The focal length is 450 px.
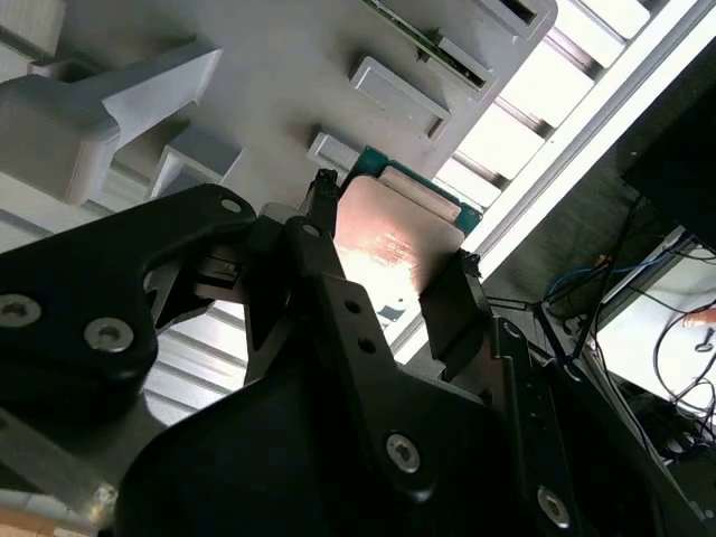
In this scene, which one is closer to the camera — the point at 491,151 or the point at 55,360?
the point at 55,360

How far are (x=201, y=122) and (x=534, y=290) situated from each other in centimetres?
130.5

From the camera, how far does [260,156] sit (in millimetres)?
271

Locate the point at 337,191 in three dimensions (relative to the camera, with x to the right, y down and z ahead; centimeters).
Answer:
(-0.6, -2.3, 13.7)

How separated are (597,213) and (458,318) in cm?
127.5

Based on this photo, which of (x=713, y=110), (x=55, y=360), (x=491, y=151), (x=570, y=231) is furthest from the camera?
(x=570, y=231)

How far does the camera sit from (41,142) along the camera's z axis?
125 millimetres

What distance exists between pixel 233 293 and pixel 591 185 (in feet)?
4.192

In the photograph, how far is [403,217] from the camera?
0.455ft

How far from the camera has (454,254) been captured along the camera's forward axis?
0.479 feet

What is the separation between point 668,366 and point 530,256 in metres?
0.557

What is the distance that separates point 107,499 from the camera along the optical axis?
55mm

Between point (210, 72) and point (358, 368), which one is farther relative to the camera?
point (210, 72)

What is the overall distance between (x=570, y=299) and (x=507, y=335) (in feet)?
4.396

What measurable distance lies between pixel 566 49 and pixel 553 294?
109.6cm

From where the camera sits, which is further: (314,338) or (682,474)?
(682,474)

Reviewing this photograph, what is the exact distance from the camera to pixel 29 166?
0.424ft

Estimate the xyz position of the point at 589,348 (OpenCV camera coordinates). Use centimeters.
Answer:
(60.2, 21.2, 114.0)

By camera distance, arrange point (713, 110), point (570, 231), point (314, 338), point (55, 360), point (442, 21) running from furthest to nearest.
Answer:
point (570, 231)
point (713, 110)
point (442, 21)
point (314, 338)
point (55, 360)

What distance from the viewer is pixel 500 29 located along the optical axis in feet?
0.755

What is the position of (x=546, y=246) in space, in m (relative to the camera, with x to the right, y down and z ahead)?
(0.556, -0.058, 1.291)

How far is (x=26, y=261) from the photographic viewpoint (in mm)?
67

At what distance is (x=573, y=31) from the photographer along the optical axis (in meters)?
0.237
